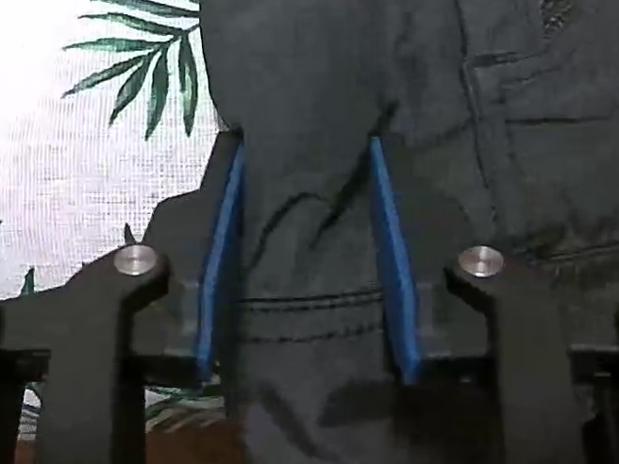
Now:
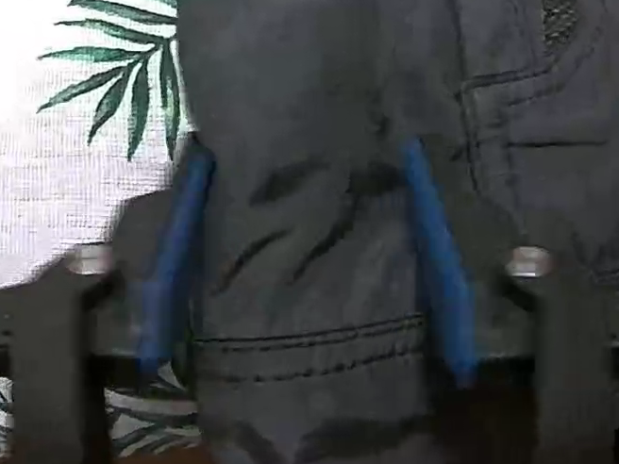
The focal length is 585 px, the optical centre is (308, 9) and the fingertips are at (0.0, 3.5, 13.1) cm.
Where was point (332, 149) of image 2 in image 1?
[344, 126]
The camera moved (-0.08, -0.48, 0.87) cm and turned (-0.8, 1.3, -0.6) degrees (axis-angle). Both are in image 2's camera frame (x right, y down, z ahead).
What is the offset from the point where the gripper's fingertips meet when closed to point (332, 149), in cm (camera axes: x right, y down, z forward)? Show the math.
Match in image 1: (344, 126)
Lens distortion: small
Corrected for the turn = (344, 126) rotated by (0.8, -1.3, 0.6) degrees = (329, 118)
Parallax in y = 118 − 149 = -31 px
Pixels from centre = 118 − 9 = 109 px
Depth = (focal length × move down − pixels from centre × move ahead) ÷ parallax = (585 × (-0.48) − 109 × 0.87) ÷ (-31) = (-280.8 − 94.83) ÷ (-31) = -375.63 ÷ (-31) = 12.1 cm
Right of the camera = (x − centre x) × depth ÷ focal length = (332 − 308) × 12.1 ÷ 585 = 0.5 cm
Down from the camera = (y − centre y) × depth ÷ focal length = (149 − 9) × 12.1 ÷ 585 = 2.9 cm
From the fingertips = (right, down, depth) − fingertips = (0.5, 2.9, 12.1) − (0.0, 3.5, 13.1) = (0.5, -0.6, -1.0) cm
Between the fingers? yes
